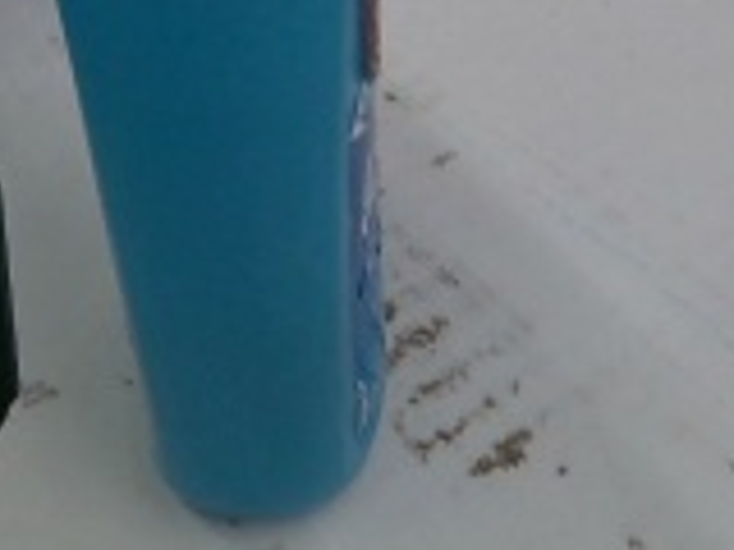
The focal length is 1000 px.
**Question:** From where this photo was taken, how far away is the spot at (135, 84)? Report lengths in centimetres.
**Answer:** 12.7 centimetres

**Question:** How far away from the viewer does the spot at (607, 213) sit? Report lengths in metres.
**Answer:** 0.263 metres

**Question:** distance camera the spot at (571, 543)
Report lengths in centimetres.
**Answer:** 20.0 centimetres

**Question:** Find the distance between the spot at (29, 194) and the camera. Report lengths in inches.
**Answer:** 10.4 inches

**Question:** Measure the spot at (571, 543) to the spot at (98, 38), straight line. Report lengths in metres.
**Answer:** 0.133 metres

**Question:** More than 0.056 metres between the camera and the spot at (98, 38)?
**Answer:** yes

